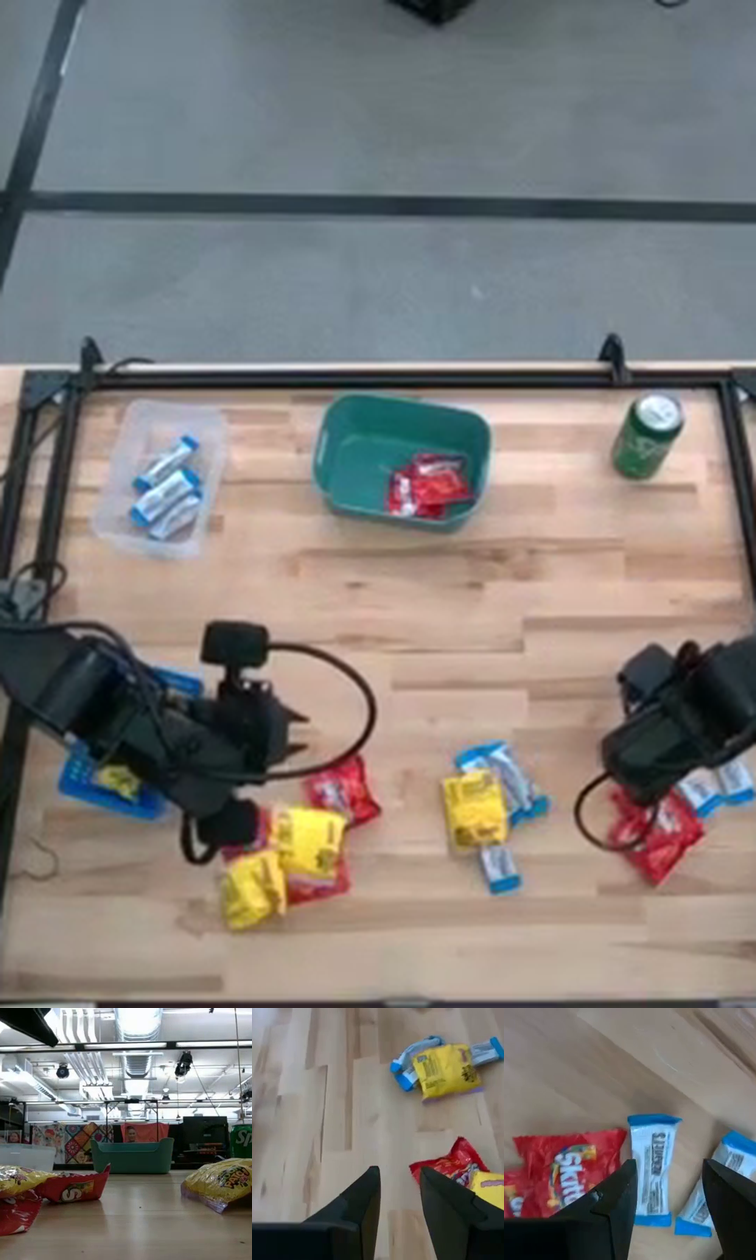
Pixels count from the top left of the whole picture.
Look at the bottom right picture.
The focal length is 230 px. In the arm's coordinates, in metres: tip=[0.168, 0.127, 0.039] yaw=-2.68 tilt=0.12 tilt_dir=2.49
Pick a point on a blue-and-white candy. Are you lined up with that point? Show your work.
Blue-and-white candy: at (652, 1170)
Where the gripper would land: (668, 1134)
Offset right in the image ≈ -0.010 m
Offset up in the image ≈ -0.026 m
Image right, in the arm's axes = (cos(yaw), sin(yaw)) = (cos(-2.68), sin(-2.68)) = (-0.895, -0.445)
Image up, in the arm's axes = (-sin(yaw), cos(yaw)) = (0.445, -0.895)
Move = offset right · image right + offset up · image up = -0.010 · (-0.895, -0.445) + (-0.026) · (0.445, -0.895) = (-0.003, 0.028) m
Target = tip + move = (0.168, 0.127) + (-0.003, 0.028) = (0.165, 0.155) m
Distance to move = √((-0.003)² + 0.028²) = 0.028 m
Lined up (within 0.02 m)? 0.028 ≥ 0.02, so no
